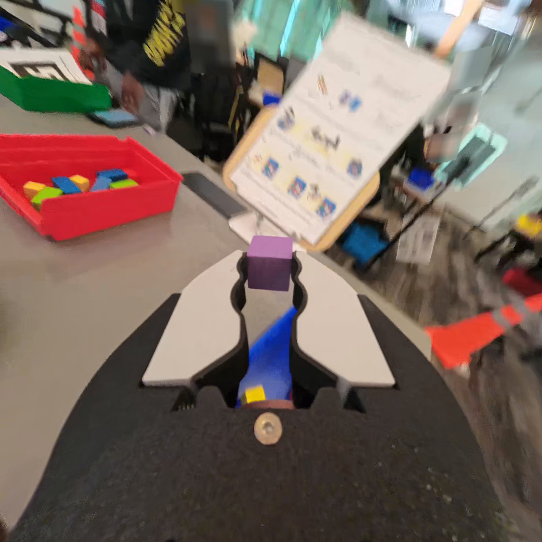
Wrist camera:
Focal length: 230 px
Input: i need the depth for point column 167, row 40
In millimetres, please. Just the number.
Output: 877
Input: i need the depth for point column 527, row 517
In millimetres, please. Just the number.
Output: 1102
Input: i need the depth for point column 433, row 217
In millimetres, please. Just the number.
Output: 2021
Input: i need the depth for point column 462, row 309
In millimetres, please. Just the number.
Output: 2315
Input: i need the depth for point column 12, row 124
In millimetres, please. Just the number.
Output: 653
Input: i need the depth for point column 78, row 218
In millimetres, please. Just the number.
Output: 430
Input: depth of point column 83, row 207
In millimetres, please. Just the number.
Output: 421
